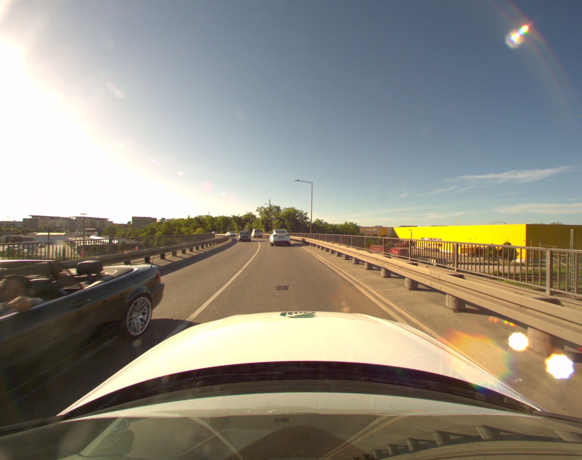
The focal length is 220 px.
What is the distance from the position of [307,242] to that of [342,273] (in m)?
14.8

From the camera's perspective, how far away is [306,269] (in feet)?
27.3

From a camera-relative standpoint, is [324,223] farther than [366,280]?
Yes

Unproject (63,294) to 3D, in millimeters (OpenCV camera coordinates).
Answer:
(-2329, 653, 2194)

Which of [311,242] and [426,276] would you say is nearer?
[426,276]

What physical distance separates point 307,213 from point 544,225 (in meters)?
84.2

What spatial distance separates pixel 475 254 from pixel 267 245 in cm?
1700

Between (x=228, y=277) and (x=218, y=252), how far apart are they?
9792 mm

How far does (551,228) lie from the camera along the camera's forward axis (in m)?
75.9

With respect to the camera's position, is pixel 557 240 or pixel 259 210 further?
pixel 557 240

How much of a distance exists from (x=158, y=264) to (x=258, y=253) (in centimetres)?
1034

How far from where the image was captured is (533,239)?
75.7m

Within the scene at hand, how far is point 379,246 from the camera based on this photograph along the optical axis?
41.9 feet

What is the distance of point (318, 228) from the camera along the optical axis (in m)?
69.8

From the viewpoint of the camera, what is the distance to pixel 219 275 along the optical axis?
24.8 feet

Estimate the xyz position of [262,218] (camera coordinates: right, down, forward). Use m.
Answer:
(-9.95, -3.18, 67.15)

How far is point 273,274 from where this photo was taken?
7437 mm

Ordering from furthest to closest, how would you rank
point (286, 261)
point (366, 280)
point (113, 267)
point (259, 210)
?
point (259, 210), point (286, 261), point (366, 280), point (113, 267)

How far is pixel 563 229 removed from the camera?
76122 millimetres

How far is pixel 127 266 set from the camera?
3.49m

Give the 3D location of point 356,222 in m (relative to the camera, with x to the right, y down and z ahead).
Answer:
(19.78, -1.81, 69.78)

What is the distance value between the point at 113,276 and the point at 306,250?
13108mm

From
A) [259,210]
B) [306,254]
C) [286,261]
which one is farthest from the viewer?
[259,210]
